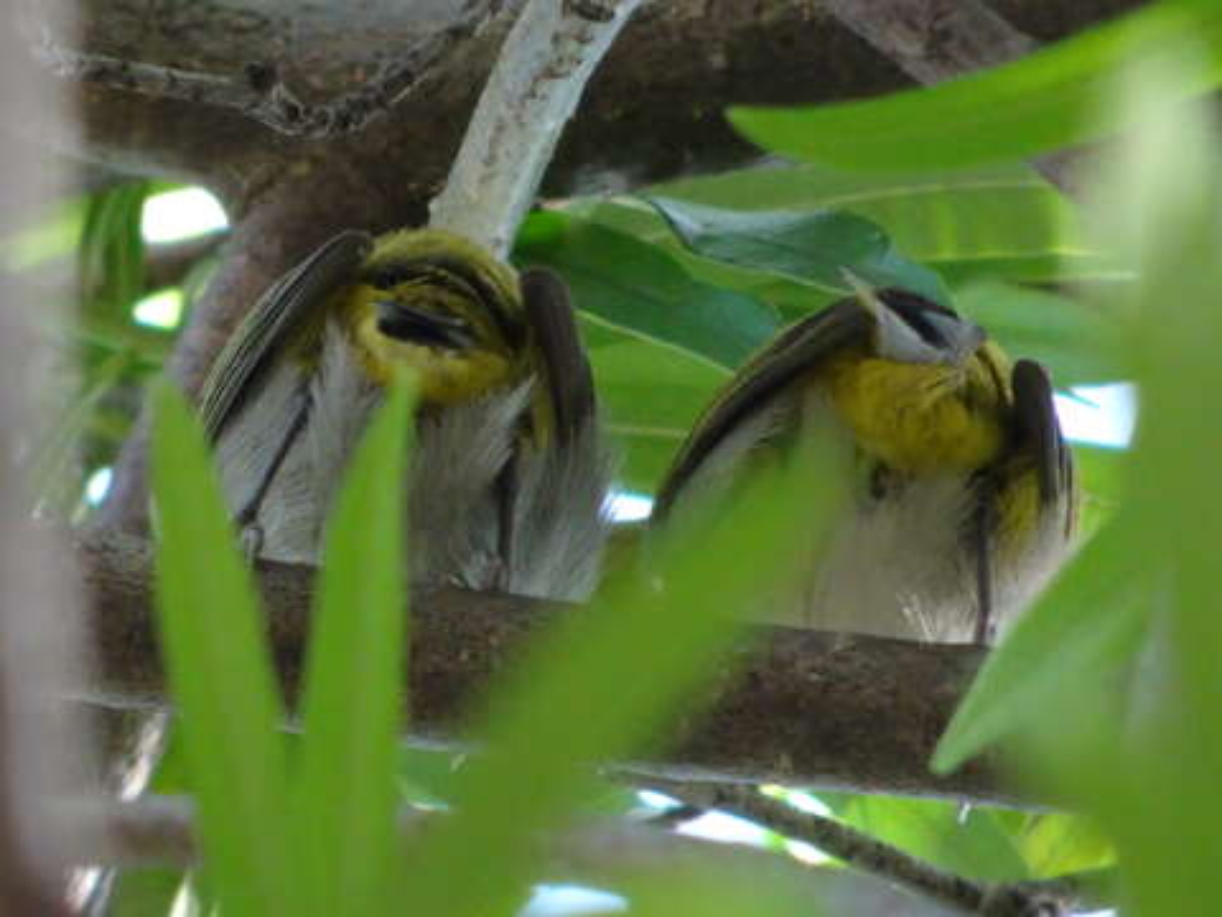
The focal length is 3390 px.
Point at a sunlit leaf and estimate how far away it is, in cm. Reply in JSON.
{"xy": [800, 245], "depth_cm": 53.3}
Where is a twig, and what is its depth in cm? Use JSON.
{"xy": [266, 82], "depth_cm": 52.0}
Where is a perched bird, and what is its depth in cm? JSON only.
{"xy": [902, 467], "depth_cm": 51.1}
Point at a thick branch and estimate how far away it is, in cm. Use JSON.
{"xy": [729, 739], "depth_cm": 42.4}
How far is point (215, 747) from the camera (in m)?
0.272
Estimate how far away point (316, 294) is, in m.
0.500
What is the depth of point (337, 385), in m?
0.501
